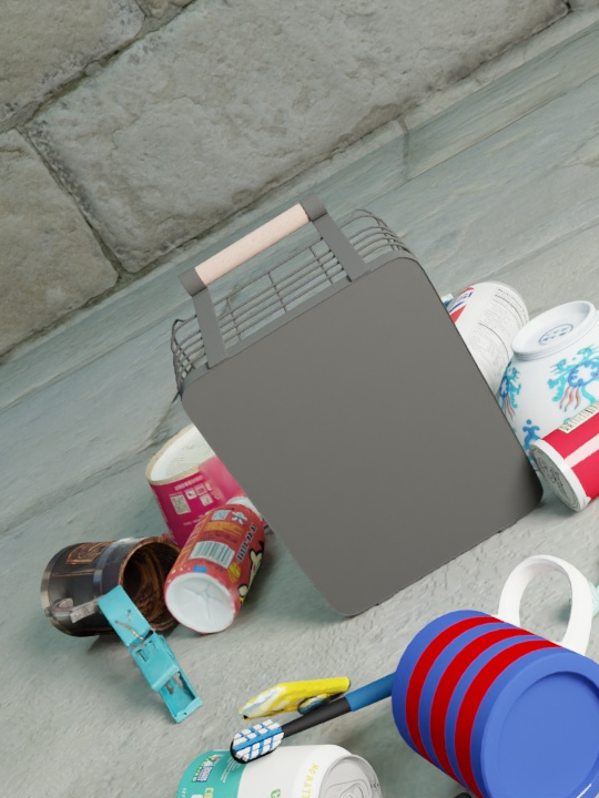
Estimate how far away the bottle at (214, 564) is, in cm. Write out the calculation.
Edges: (249, 498), (183, 626)
Actual span parallel to the image plane ≈ 11.4 cm
Span in the image = √((249 − 183)² + (626 − 498)²) = 144 px
Focal length ≈ 1020 px
Distance from the camera = focal length × actual span / span in the image = 1020 × 11.4 / 144 = 80.8 cm
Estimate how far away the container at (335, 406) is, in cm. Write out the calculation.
Edges: (241, 238), (444, 564)
Actual span parallel to the image plane ≈ 25.6 cm
Span in the image = √((444 − 241)² + (564 − 238)²) = 384 px
Distance from the camera = focal length × actual span / span in the image = 1020 × 25.6 / 384 = 68.0 cm
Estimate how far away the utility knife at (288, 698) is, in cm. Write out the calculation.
Edges: (244, 704), (345, 693)
Actual span parallel to the image plane ≈ 5.4 cm
Span in the image = √((345 − 244)² + (704 − 693)²) = 102 px
Distance from the camera = focal length × actual span / span in the image = 1020 × 5.4 / 102 = 54.0 cm
